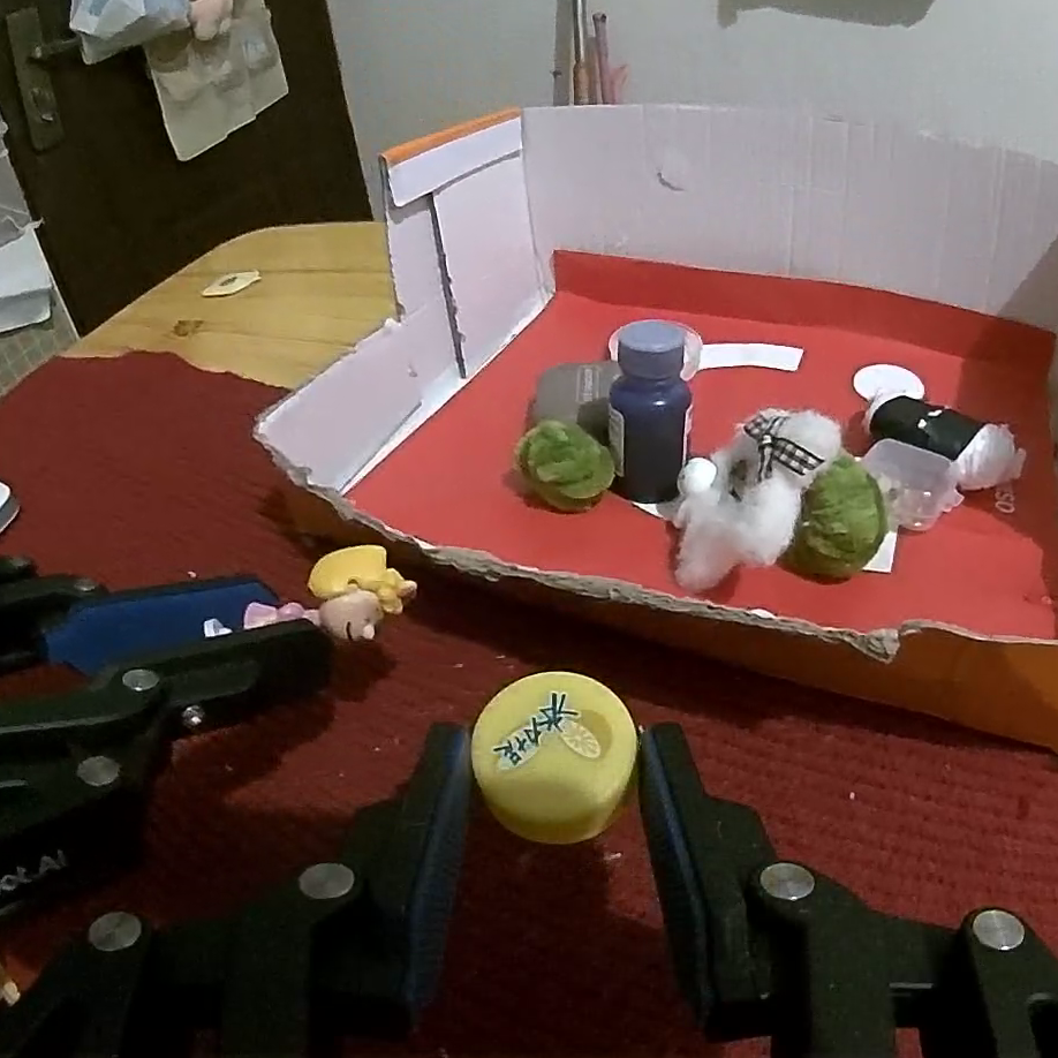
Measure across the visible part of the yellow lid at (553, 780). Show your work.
Real span ~ 3.1 cm
Endpoints: (553, 672), (553, 843)
Apparent span = 843 - 672 = 171 px
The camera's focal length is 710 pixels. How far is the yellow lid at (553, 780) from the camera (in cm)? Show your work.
Depth = focal length * real span / apparent span = 710 * 3.1 / 171 = 12.9 cm
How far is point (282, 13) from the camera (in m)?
1.083
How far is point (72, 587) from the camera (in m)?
0.139
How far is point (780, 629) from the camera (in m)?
0.139
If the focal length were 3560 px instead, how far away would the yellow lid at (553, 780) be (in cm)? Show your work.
Depth = focal length * real span / apparent span = 3560 * 3.1 / 171 = 64.5 cm
